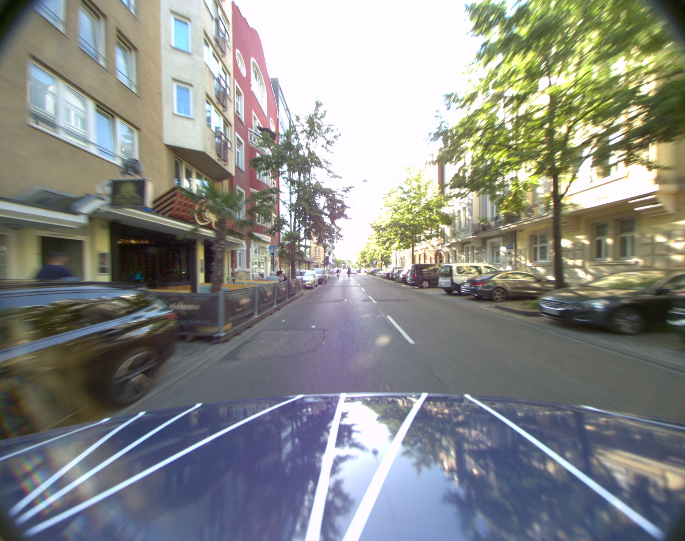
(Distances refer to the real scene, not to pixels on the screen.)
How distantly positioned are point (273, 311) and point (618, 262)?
598 inches

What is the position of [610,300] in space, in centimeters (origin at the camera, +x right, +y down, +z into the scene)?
(608, 62, 549)

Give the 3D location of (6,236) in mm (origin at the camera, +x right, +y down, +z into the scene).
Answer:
(-7491, -810, 5339)

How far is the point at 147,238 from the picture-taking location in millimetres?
10453

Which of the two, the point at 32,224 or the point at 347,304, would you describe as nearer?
the point at 32,224

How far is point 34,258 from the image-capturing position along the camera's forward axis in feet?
19.0

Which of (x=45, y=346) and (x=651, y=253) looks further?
(x=651, y=253)

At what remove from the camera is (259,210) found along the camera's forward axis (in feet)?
18.0

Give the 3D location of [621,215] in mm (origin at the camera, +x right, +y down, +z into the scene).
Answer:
(12389, -2589, 10726)

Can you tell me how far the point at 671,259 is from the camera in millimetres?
9065

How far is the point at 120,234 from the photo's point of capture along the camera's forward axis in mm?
9047

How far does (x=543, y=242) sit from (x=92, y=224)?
21.8 meters

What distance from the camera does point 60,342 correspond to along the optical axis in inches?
102

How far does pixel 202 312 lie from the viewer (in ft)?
16.2

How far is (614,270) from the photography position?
36.3ft

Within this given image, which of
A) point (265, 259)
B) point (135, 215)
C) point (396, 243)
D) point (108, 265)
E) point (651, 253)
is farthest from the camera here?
point (396, 243)

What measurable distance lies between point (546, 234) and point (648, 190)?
627 centimetres

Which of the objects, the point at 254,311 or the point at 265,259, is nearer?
the point at 254,311

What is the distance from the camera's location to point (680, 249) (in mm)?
8830

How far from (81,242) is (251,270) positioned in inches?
465

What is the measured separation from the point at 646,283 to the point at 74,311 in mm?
10279

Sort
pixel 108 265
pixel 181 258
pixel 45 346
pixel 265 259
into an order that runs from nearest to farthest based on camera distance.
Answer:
pixel 45 346
pixel 108 265
pixel 181 258
pixel 265 259

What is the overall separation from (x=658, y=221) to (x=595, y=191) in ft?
8.25
